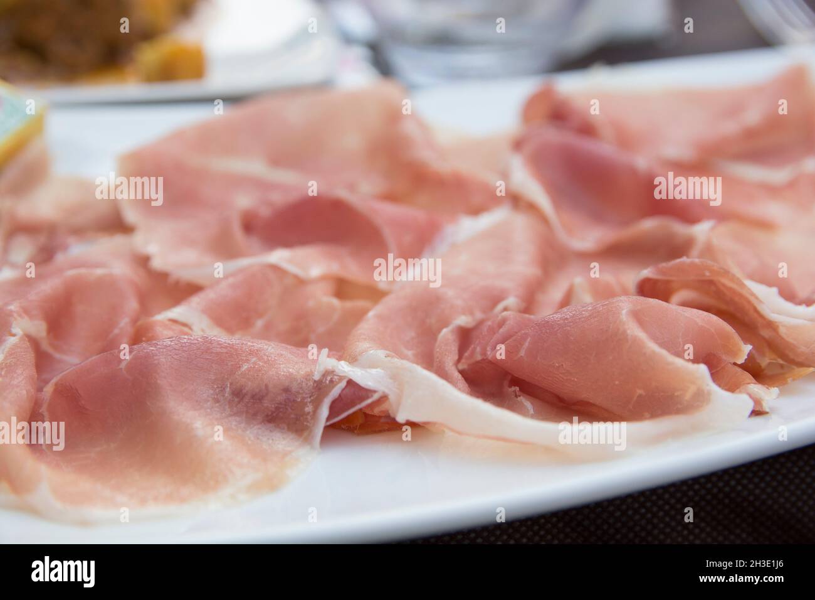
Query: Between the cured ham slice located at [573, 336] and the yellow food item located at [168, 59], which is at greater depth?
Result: yellow food item
